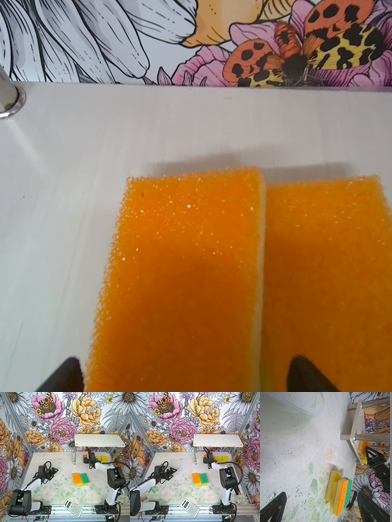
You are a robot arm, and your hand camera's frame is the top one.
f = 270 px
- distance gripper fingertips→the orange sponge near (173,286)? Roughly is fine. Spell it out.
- thirty millimetres
